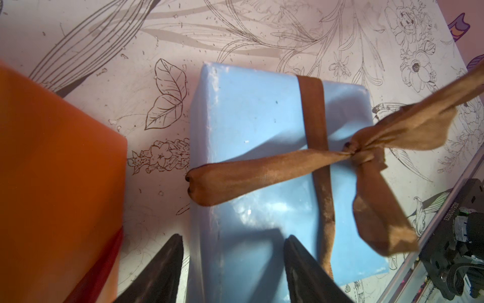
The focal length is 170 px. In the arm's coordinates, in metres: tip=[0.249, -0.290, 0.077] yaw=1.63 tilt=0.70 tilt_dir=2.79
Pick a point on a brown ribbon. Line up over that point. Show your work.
Brown ribbon: at (416, 127)
Where the gripper would land: (234, 244)
Gap right in the image: about 0.081 m
Gap up in the image: about 0.057 m
Image right, in the arm's axes = (cos(yaw), sin(yaw)) = (cos(1.63), sin(1.63)) = (-0.059, 0.998)
Image up, in the arm's axes = (-sin(yaw), cos(yaw)) = (-0.998, -0.059)
Move = gap right * image right + gap up * image up = 0.081 * (-0.059, 0.998) + 0.057 * (-0.998, -0.059) = (-0.062, 0.077) m
Target = tip + move = (0.249, -0.290) + (-0.062, 0.077) = (0.187, -0.213) m
Distance to move = sqrt((-0.062)^2 + 0.077^2) = 0.099 m
Lined up before the move (within 0.02 m)? 0.099 >= 0.02, so no
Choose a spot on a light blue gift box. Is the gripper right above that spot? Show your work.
Light blue gift box: at (246, 112)
Where the gripper would land: (234, 244)
Gap right in the image: about 0.004 m
Gap up in the image: about 0.070 m
Image right, in the arm's axes = (cos(yaw), sin(yaw)) = (cos(1.63), sin(1.63)) = (-0.059, 0.998)
Image up, in the arm's axes = (-sin(yaw), cos(yaw)) = (-0.998, -0.059)
Move = gap right * image right + gap up * image up = 0.004 * (-0.059, 0.998) + 0.070 * (-0.998, -0.059) = (-0.070, 0.000) m
Target = tip + move = (0.249, -0.290) + (-0.070, 0.000) = (0.179, -0.290) m
Distance to move = sqrt((-0.070)^2 + 0.000^2) = 0.070 m
Lined up (within 0.02 m)? 0.070 >= 0.02, so no
